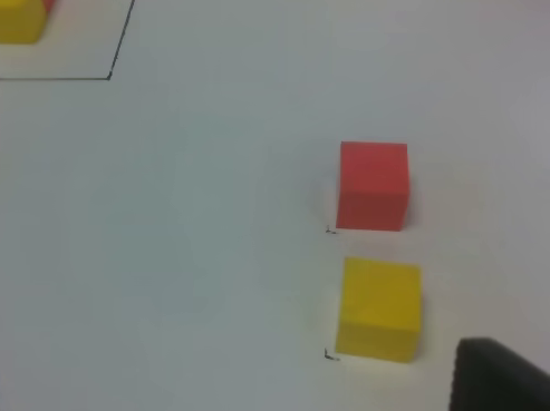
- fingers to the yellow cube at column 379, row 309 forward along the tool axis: 18 cm.
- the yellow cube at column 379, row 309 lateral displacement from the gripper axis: Right: 9 cm.
